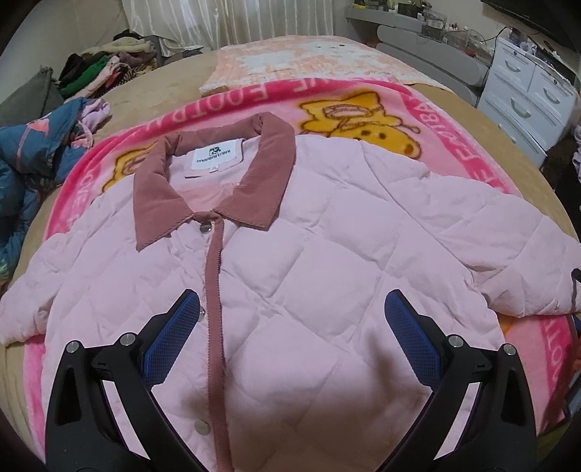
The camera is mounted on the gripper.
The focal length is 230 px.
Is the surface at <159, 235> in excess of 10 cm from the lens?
Yes

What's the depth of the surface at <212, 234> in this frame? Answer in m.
The surface at <212, 234> sits about 0.217 m away.

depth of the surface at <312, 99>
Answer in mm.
Approximately 387 mm.

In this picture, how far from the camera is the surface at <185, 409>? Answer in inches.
4.9 in or so.

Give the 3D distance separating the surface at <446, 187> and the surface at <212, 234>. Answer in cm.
About 26.7 cm, straight-line.

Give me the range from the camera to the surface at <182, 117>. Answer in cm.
About 37.2 cm from the camera.

